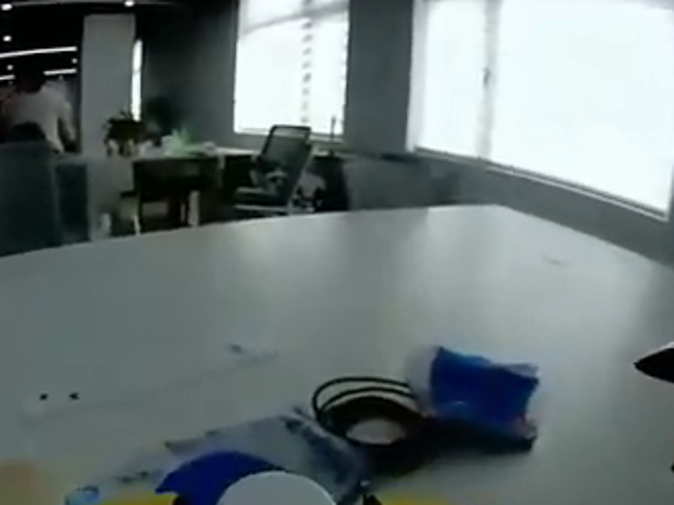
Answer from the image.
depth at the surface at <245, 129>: 4.61 metres
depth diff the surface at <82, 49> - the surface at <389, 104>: 1.41 metres
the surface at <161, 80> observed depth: 5.61 metres
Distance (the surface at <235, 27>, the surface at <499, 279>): 4.80 metres
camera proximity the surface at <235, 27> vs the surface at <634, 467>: the surface at <634, 467>
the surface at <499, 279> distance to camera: 0.78 metres
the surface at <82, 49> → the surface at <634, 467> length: 6.14 metres
